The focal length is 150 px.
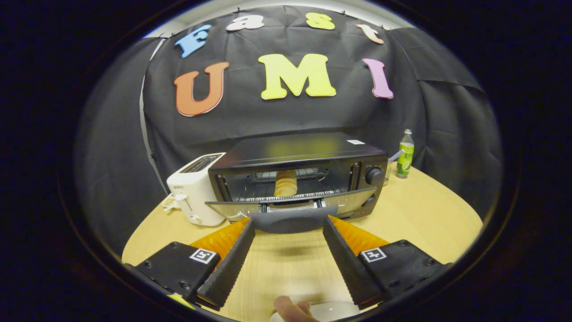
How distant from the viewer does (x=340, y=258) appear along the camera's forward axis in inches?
3.32

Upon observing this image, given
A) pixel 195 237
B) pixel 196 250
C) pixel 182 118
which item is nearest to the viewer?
pixel 196 250

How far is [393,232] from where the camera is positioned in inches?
9.28

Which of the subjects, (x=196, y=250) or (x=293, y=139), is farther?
(x=293, y=139)

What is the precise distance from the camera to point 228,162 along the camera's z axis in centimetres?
23.3

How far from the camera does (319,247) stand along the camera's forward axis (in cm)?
24.4

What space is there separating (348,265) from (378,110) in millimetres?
774

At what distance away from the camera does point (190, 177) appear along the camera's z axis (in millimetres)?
252

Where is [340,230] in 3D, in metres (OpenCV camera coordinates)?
(0.045, 0.064, 0.113)

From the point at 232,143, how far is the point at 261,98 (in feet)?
0.834

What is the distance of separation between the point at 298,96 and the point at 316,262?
2.111 feet

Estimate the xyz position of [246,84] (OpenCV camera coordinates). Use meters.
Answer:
(-0.185, -0.411, 0.523)

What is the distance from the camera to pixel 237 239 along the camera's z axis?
0.329 feet

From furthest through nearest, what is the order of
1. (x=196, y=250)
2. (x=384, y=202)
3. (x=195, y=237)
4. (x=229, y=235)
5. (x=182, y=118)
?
(x=182, y=118) → (x=384, y=202) → (x=195, y=237) → (x=229, y=235) → (x=196, y=250)

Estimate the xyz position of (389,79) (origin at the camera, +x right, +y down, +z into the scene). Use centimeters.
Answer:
(57.0, -56.7, 52.8)

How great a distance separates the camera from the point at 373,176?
0.221 metres

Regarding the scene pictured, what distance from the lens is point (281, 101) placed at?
1.819 feet

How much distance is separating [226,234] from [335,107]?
0.645 m

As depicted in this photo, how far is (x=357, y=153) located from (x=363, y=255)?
0.647 feet

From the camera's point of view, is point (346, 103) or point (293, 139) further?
point (346, 103)

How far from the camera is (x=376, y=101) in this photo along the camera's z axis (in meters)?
0.568

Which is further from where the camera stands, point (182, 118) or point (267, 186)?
point (182, 118)

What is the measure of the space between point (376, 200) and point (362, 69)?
737mm
